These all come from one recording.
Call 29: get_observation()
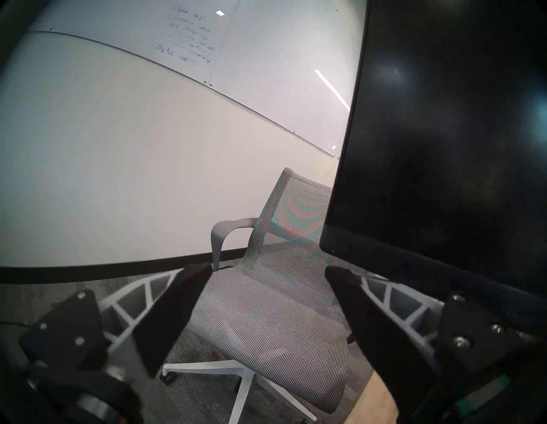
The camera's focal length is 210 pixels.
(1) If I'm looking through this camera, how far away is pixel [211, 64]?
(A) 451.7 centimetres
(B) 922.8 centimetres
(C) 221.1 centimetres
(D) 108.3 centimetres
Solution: D
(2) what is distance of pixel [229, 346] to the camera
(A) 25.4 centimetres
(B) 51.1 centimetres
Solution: B
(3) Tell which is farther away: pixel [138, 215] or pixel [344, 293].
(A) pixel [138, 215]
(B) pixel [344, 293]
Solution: A
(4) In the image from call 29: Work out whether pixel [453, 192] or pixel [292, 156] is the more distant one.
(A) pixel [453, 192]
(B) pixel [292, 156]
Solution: B
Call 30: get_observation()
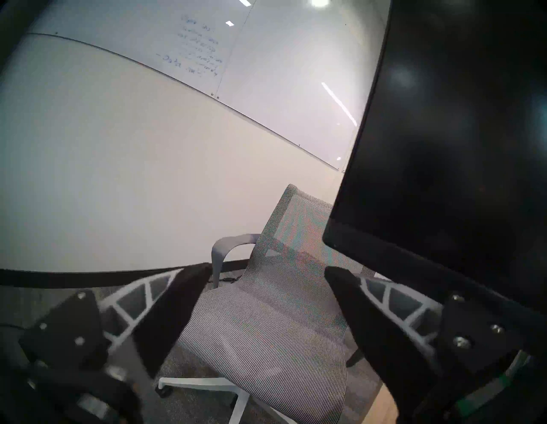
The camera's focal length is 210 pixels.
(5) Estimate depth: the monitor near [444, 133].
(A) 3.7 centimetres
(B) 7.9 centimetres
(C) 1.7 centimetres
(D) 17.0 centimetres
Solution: B
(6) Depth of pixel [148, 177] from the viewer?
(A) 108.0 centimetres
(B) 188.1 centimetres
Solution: A
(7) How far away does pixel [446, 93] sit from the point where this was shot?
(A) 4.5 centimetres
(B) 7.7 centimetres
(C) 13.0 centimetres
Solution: B
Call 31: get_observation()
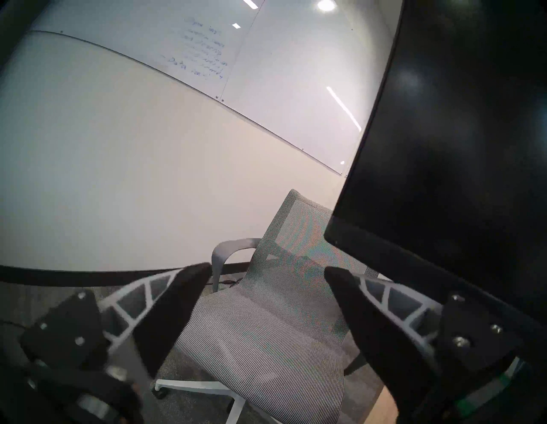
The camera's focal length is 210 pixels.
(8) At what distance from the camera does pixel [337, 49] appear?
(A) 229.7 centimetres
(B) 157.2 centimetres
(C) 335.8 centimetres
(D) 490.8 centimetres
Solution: B
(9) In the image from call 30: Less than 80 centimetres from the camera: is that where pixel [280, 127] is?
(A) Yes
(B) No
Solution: B
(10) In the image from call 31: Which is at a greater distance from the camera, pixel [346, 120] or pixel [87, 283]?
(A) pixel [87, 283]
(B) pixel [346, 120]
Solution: B
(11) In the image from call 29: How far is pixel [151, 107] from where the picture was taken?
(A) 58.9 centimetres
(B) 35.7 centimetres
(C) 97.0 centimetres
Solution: C
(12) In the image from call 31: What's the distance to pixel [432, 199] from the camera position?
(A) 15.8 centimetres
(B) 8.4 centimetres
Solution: B
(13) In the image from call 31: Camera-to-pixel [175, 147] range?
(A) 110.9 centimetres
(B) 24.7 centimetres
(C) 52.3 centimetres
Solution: A
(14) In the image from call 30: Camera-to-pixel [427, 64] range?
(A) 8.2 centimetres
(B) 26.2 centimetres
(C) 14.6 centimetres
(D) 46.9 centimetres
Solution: A
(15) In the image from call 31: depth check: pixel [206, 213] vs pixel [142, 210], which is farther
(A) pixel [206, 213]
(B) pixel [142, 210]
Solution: A
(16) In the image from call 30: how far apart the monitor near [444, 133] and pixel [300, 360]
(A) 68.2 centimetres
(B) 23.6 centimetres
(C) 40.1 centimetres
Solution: A
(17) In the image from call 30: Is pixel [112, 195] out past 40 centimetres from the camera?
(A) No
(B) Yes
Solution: B
